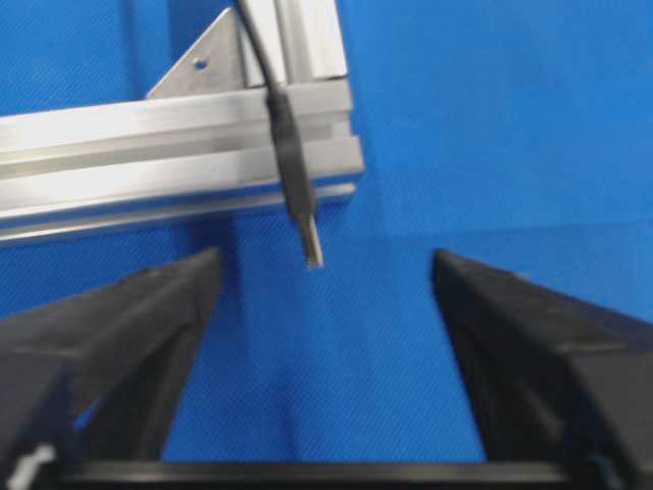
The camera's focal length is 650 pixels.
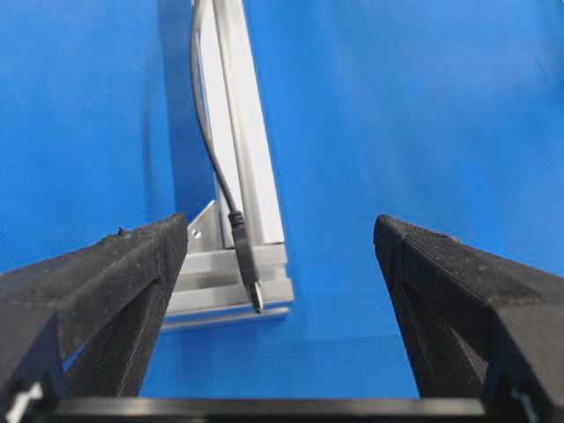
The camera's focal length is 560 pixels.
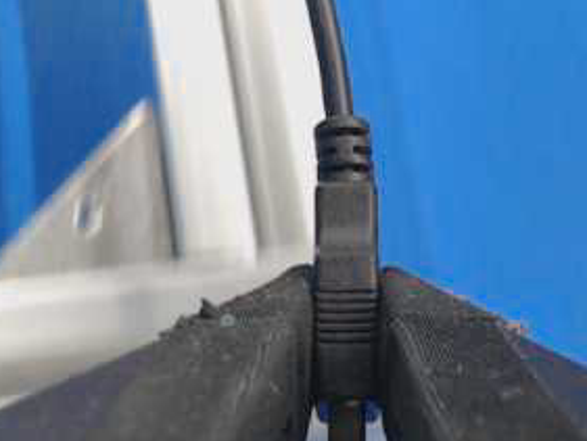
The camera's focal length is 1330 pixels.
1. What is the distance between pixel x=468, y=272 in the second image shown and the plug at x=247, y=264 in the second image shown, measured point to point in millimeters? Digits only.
181
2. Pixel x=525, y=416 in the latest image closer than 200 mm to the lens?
yep
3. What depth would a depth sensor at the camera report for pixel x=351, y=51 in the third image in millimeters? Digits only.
256
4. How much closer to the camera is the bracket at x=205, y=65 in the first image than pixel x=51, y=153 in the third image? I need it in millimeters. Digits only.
38
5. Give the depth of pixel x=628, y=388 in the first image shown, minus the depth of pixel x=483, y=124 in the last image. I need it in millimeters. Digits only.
-175
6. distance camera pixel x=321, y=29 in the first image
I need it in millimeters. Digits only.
204
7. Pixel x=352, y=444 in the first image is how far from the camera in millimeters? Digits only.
197
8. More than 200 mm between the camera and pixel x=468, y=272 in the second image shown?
nope
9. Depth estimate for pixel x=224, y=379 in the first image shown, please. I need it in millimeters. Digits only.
199
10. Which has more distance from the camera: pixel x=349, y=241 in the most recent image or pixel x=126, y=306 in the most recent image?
pixel x=126, y=306 in the most recent image
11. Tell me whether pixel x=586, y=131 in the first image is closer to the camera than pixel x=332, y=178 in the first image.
nope
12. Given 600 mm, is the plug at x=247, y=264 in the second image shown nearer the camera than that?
yep
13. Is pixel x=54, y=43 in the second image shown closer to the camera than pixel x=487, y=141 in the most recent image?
nope
